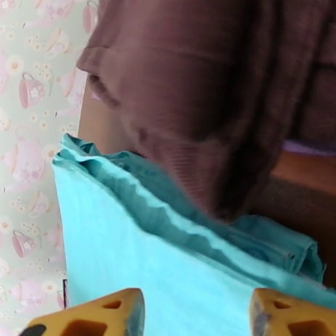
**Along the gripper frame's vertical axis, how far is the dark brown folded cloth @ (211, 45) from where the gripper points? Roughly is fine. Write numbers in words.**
Up: three inches

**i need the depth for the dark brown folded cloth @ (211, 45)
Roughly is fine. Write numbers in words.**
Three inches

